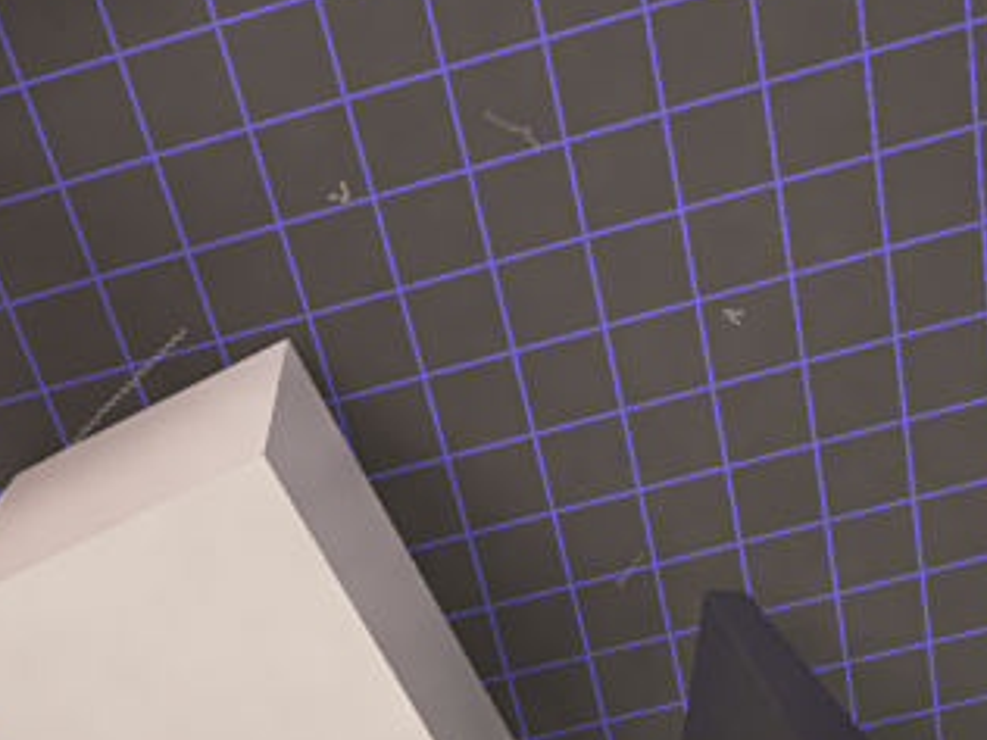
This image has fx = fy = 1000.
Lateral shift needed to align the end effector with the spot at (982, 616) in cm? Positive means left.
-8.2
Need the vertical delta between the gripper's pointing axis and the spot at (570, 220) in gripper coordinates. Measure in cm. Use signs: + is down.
-4.6
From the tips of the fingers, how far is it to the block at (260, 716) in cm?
2.4
